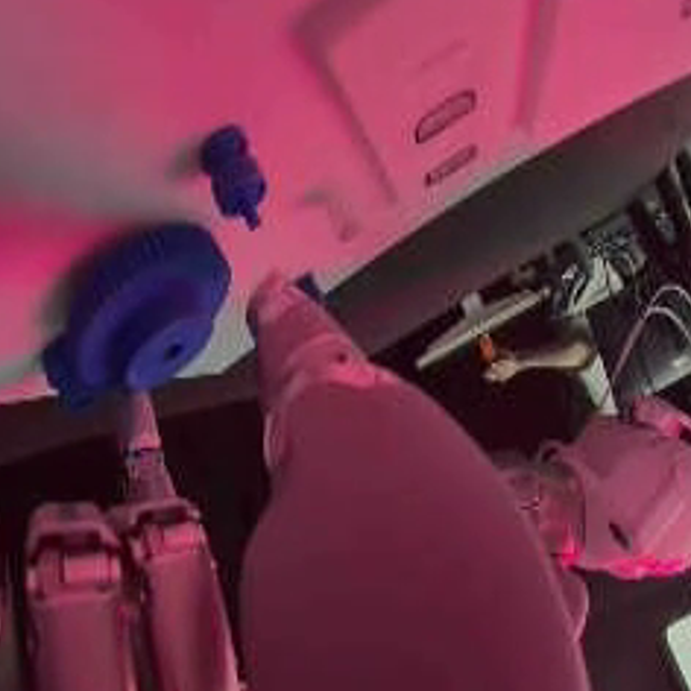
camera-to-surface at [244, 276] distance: 178mm.
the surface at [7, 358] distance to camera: 109mm.
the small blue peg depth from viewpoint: 97mm.
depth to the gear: 113mm.
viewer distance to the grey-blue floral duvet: Grey-blue floral duvet not found.
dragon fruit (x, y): Not in view.
